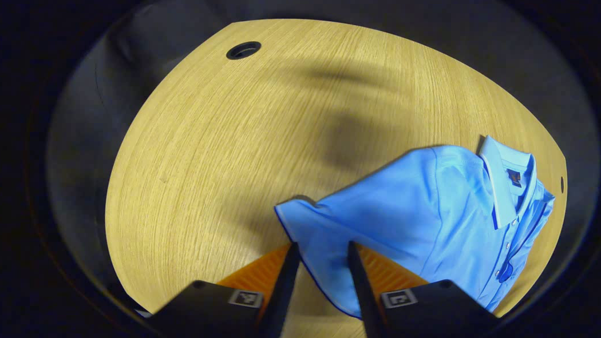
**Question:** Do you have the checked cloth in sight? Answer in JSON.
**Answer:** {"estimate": false}

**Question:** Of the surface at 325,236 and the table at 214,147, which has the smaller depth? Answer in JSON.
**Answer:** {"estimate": "surface at 325,236"}

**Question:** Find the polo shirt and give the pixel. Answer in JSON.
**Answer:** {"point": [437, 216]}

